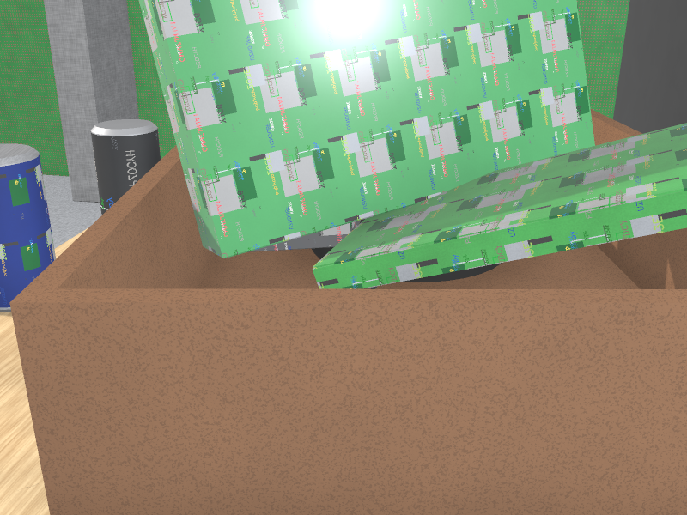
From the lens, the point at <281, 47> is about 40 cm away.
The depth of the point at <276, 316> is 28 cm.
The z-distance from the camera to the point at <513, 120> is 47 cm.
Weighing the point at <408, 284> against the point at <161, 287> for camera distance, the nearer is the point at <161, 287>.
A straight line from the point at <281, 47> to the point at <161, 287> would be 18 cm long.
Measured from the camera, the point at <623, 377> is 29 cm away.
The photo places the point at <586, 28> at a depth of 262 cm.
